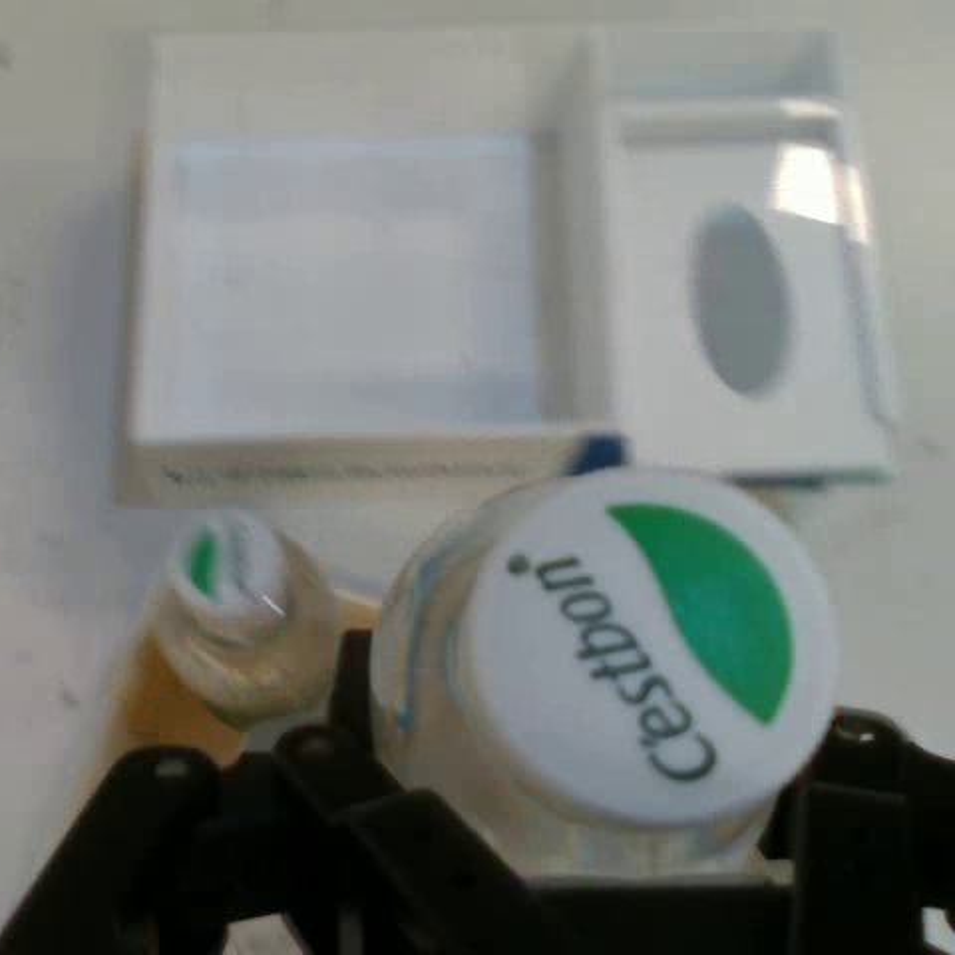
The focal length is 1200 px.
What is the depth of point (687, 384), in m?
0.49
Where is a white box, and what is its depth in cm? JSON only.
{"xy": [484, 259], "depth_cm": 58.6}
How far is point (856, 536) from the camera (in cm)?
53.6
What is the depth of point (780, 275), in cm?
50.5
